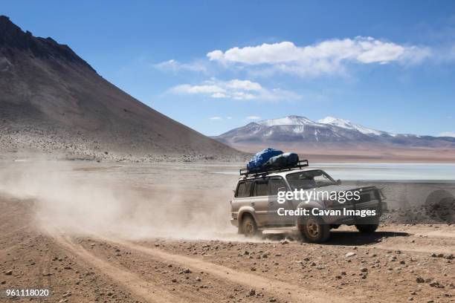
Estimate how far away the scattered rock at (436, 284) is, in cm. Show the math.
Edges: (428, 283), (444, 286)
Real size ≈ 22.3 cm
Size in the image = √((444 − 428)² + (286 − 283)²) = 16 px
Focal length ≈ 420 px
Distance from the camera = focal length × real size ÷ size in the image = 420 × 22.3 ÷ 16 = 585.4 cm
